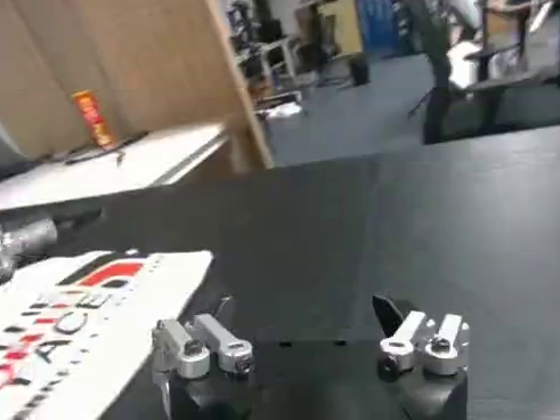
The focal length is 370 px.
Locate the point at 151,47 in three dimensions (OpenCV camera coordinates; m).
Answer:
(-0.499, -0.629, 1.451)

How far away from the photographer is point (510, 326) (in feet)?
0.77

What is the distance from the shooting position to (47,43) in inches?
61.44

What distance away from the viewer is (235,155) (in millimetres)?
1316

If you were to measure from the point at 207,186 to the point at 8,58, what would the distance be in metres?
1.63

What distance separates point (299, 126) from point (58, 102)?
282.6 cm

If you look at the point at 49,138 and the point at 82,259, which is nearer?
the point at 82,259

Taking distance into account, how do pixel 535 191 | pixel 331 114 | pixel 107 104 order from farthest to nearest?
1. pixel 331 114
2. pixel 107 104
3. pixel 535 191

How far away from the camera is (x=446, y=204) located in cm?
38.4

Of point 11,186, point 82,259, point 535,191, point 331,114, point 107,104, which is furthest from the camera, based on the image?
point 331,114

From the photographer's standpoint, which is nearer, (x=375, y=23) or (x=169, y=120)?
(x=169, y=120)

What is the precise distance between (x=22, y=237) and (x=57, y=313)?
0.784 ft

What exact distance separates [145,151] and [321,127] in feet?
9.63

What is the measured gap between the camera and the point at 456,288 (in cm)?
27.9

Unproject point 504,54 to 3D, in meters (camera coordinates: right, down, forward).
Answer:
(1.026, -0.709, 1.667)

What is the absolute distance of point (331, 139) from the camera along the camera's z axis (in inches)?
137.88

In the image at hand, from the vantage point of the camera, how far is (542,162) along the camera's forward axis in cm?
39.9

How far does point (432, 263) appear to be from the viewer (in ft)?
1.02

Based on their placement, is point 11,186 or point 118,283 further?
point 11,186

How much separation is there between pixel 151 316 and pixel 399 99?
13.446 feet

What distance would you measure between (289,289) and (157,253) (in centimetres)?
22.3

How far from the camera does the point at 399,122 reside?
3366mm

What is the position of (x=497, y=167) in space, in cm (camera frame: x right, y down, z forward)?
(25.0, -4.9, 41.9)
